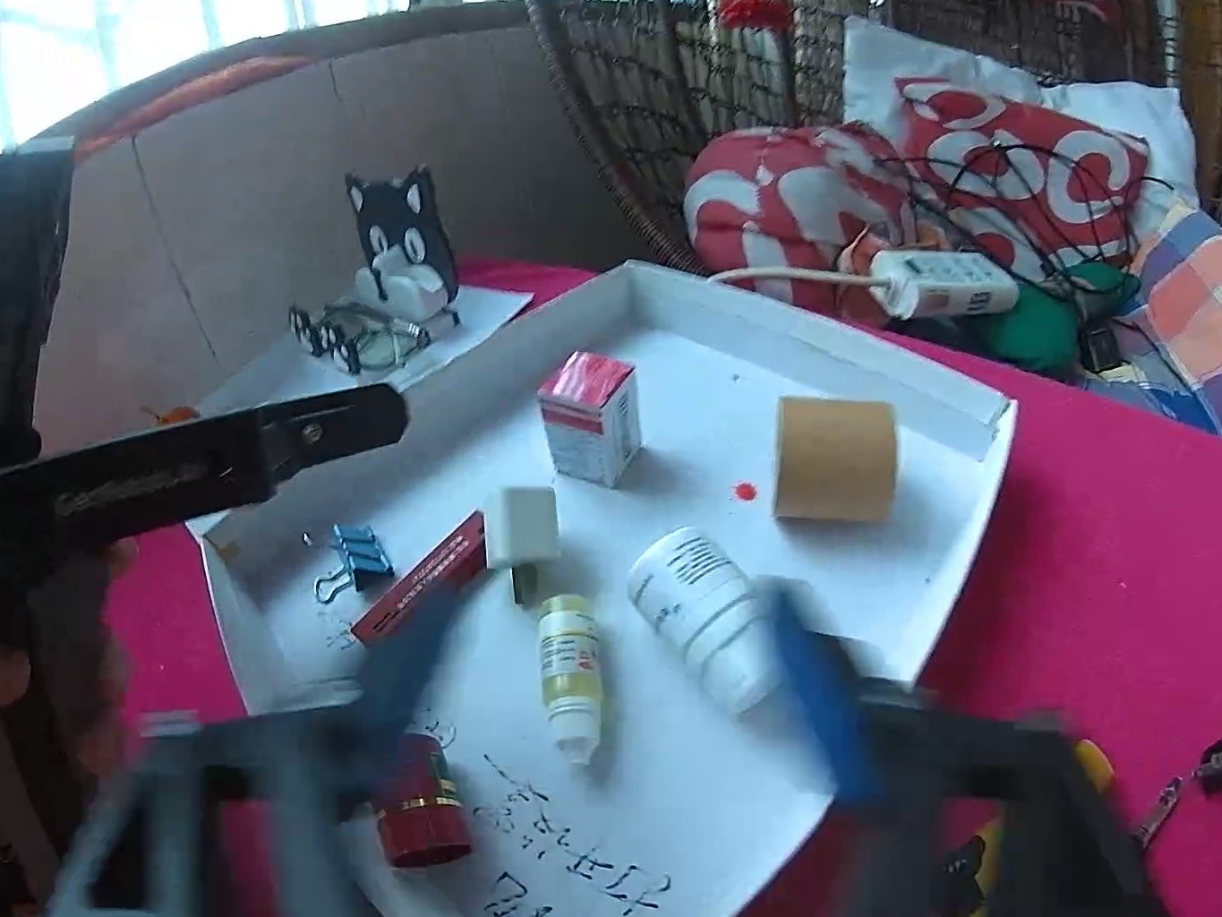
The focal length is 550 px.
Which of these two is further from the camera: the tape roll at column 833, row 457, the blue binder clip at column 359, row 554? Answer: The blue binder clip.
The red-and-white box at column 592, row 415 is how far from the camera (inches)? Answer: 8.9 inches.
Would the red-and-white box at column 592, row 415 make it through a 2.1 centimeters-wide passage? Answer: Nope.
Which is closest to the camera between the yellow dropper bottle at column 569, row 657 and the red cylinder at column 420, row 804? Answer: The red cylinder.
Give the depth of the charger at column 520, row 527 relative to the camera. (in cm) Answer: 21.0 centimeters.
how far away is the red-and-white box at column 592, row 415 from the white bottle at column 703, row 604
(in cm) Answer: 9.5 centimeters.
